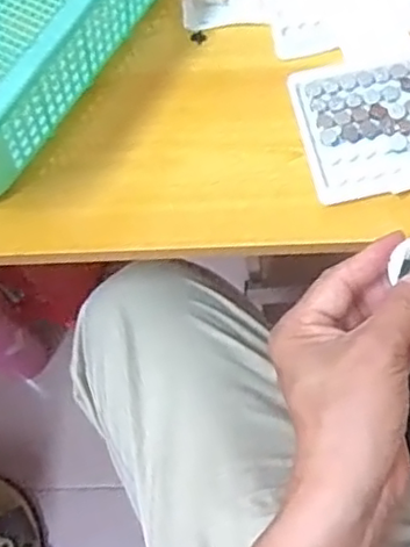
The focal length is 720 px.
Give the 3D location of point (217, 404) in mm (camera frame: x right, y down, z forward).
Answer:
(9, 89, 484)

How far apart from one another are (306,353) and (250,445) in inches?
5.47

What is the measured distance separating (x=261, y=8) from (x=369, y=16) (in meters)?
0.08

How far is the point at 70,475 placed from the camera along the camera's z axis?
0.94 m

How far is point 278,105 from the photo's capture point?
477 mm

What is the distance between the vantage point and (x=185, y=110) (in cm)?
49.1

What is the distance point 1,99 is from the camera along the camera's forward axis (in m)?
0.39

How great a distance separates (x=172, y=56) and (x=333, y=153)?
0.14 meters

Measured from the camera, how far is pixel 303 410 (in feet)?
1.11

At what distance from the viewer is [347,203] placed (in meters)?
0.45

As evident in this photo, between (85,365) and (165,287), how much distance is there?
9.2cm

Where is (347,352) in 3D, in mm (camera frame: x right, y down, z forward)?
(67, 37, 334)

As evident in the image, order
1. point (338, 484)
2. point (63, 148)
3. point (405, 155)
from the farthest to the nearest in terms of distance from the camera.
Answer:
point (63, 148)
point (405, 155)
point (338, 484)

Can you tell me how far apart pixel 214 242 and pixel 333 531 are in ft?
0.66

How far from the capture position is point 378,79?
18.37 inches

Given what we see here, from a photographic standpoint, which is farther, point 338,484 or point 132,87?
point 132,87

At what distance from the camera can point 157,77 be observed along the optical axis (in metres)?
0.51

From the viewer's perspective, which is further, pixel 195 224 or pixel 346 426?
pixel 195 224

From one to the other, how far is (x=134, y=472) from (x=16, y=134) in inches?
9.03

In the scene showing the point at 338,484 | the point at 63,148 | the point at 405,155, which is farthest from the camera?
the point at 63,148

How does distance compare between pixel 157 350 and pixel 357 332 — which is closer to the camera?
pixel 357 332

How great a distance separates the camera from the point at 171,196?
0.47 metres

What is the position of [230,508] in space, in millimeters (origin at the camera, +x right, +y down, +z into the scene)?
(16, 142, 433)
